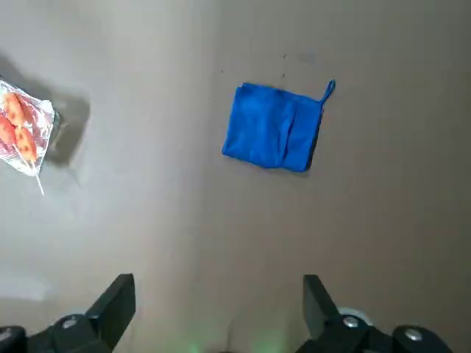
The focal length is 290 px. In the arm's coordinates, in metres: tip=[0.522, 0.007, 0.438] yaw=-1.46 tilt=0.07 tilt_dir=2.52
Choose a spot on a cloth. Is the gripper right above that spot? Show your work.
Cloth: pixel (274, 121)
Going straight down, the gripper lands at: (242, 169)
Gap right in the picture ≈ 0.061 m
Gap up in the picture ≈ 0.094 m
Picture right, in the arm's axes = (cos(yaw), sin(yaw)) = (cos(-1.46), sin(-1.46)) = (0.111, -0.994)
Picture up, in the arm's axes = (-sin(yaw), cos(yaw)) = (0.994, 0.111)
Move = gap right · picture right + gap up · picture up = 0.061 · (0.111, -0.994) + 0.094 · (0.994, 0.111) = (0.100, -0.050) m
Goal = tip + move = (0.522, 0.007) + (0.100, -0.050) = (0.622, -0.043) m
Distance to move = √(0.100² + (-0.050)²) = 0.112 m
Lined up (within 0.02 m)? 0.112 ≥ 0.02, so no
